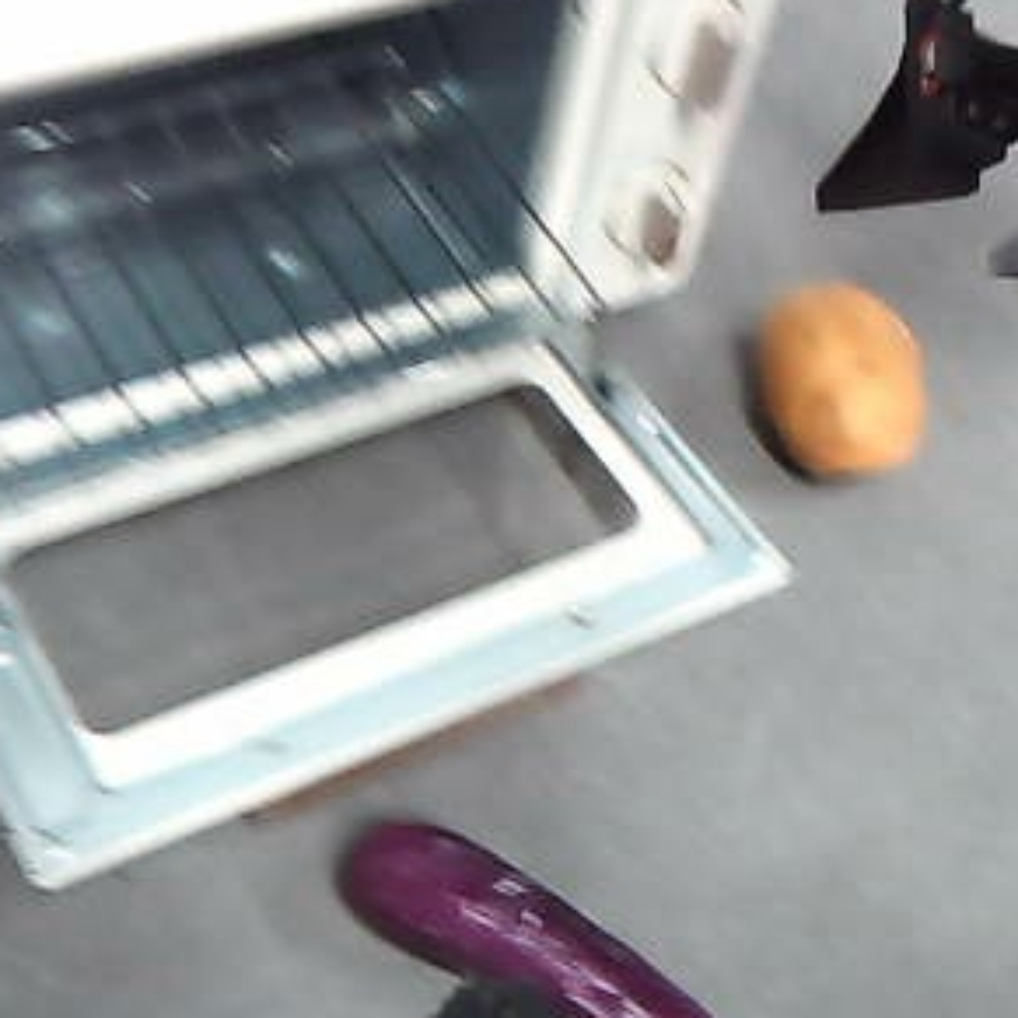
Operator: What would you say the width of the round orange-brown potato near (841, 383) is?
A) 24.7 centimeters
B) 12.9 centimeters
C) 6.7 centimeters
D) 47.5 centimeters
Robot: C
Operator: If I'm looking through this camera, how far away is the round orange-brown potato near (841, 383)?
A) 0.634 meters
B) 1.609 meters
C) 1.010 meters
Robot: A
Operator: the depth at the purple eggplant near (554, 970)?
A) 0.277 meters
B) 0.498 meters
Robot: B
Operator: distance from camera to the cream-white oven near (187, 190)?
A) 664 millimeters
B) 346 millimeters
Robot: A
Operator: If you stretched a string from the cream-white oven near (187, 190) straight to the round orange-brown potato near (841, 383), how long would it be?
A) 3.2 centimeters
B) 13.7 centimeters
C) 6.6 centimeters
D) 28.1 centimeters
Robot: D
